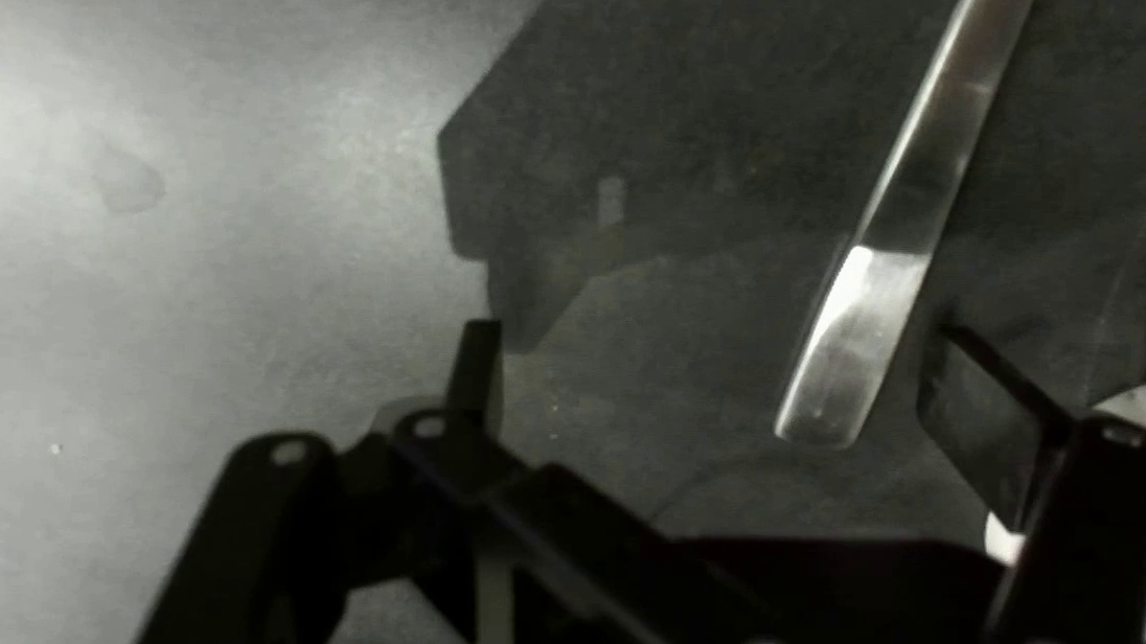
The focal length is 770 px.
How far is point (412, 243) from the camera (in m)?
0.159
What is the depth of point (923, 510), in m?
0.185
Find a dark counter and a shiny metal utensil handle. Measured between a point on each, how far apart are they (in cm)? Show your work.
Dark counter: pixel (249, 206), depth: about 15.7 cm
Shiny metal utensil handle: pixel (862, 341), depth: about 16.2 cm
Offset in the image plane: about 13.1 cm
Depth offset = 16.2 - 15.7 = 0.5 cm
Straight-line distance = sqrt(offset in the image plane^2 + depth offset^2) = sqrt(13.1^2 + 0.5^2) = 13.1 cm
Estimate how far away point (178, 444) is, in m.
0.192
